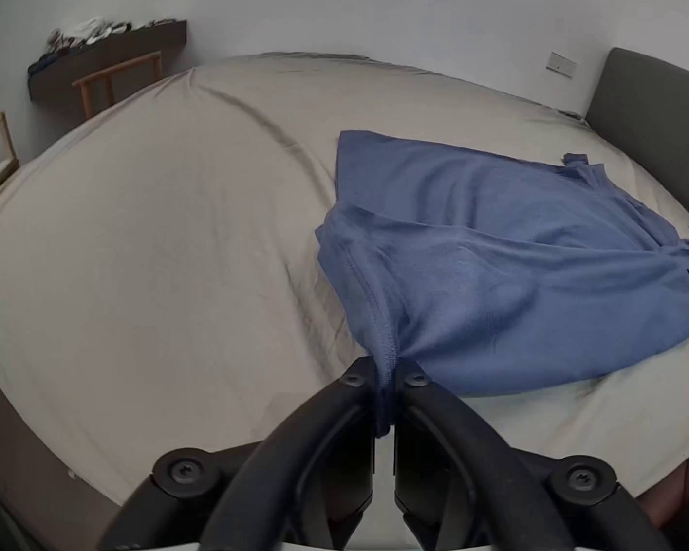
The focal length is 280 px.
### Quick one: depth of pixel (199, 97)?
53.5 cm.

### Estimate how far from the lens pixel (510, 84) is.
96.8 cm.

### Could you estimate how far pixel (266, 49) is from the camera?
103.8 cm.

### Report the point-to-point distance between pixel (494, 85) and pixel (403, 36).
51.7 cm.

### Between pixel (217, 152) and pixel (244, 206), which is at greater depth?
Pixel (217, 152).

